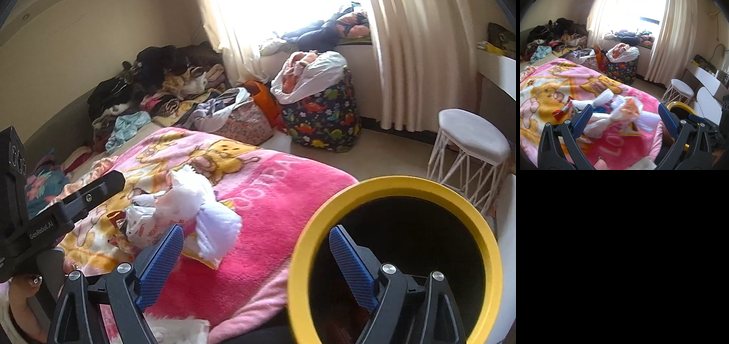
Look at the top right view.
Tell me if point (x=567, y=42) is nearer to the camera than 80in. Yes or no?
Yes.
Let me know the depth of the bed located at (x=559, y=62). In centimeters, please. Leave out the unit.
50.4
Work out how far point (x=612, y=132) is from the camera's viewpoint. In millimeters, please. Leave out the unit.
202
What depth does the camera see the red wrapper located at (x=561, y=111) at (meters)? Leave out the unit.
0.174
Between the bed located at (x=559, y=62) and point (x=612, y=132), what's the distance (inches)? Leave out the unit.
26.9
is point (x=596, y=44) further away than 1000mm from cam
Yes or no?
Yes.
